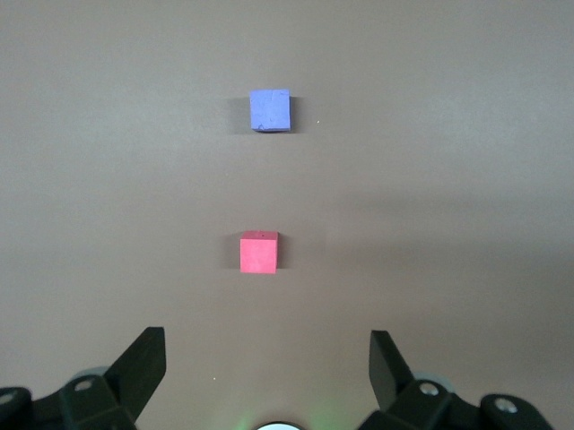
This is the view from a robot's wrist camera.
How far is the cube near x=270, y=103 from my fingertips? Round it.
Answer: 45 centimeters
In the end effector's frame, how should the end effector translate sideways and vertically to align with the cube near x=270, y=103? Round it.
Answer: left by 2 centimeters; up by 21 centimeters
